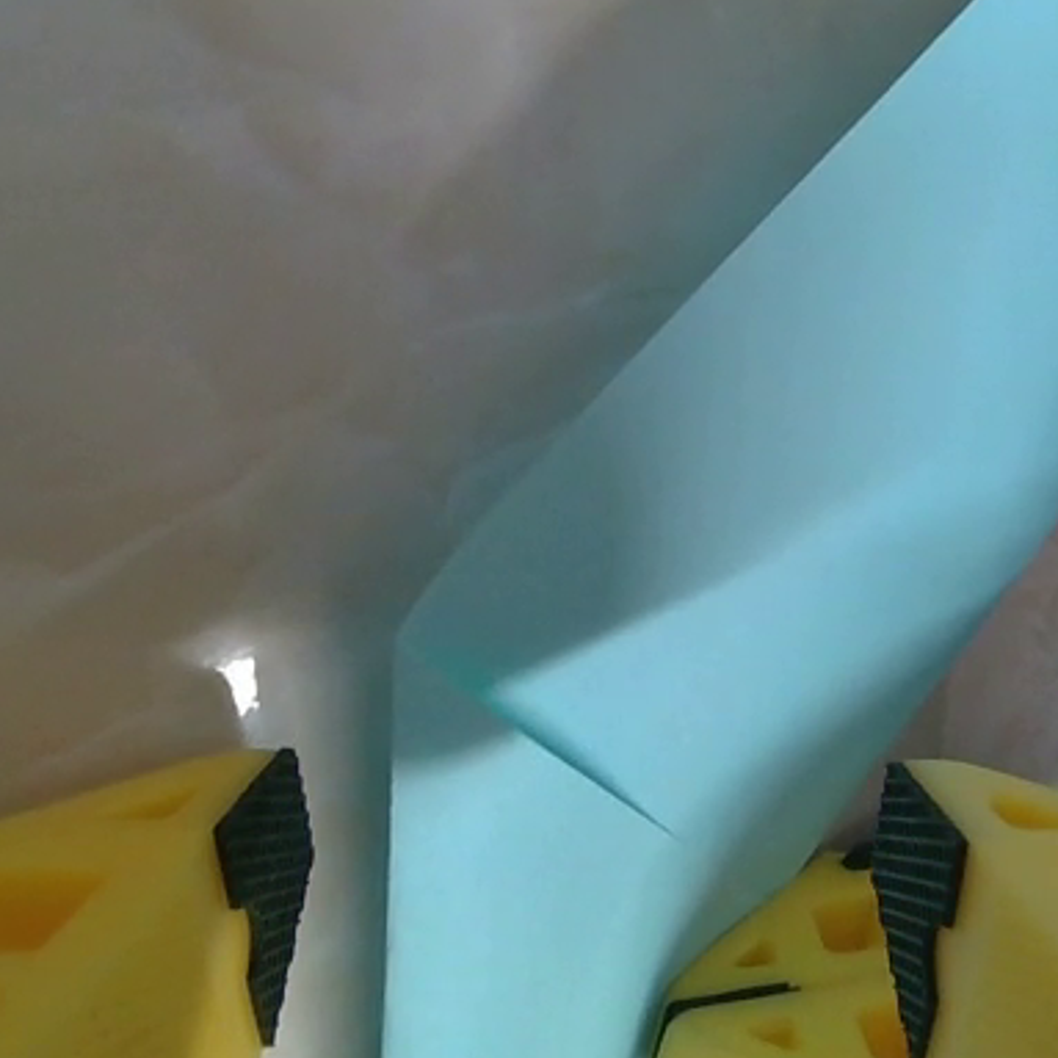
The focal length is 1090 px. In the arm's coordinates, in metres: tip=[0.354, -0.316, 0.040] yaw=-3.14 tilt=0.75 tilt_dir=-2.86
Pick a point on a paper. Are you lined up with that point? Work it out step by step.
Paper: pixel (686, 636)
Where the gripper would land if lowered vertically: (461, 718)
Error right in the picture ≈ 0.029 m
Error up in the picture ≈ 0.001 m
Picture right, in the arm's axes = (cos(yaw), sin(yaw)) = (cos(-3.14), sin(-3.14)) = (-1.000, -0.002)
Picture up, in the arm's axes = (-sin(yaw), cos(yaw)) = (0.002, -1.000)
Move = error right · picture right + error up · picture up = 0.029 · (-1.000, -0.002) + 0.001 · (0.002, -1.000) = (-0.029, -0.001) m
New position = tip + move = (0.354, -0.316) + (-0.029, -0.001) = (0.325, -0.317) m
Length of the move = √((-0.029)² + (-0.001)²) = 0.029 m
Lined up (within 0.02 m)? 0.029 ≥ 0.02, so no
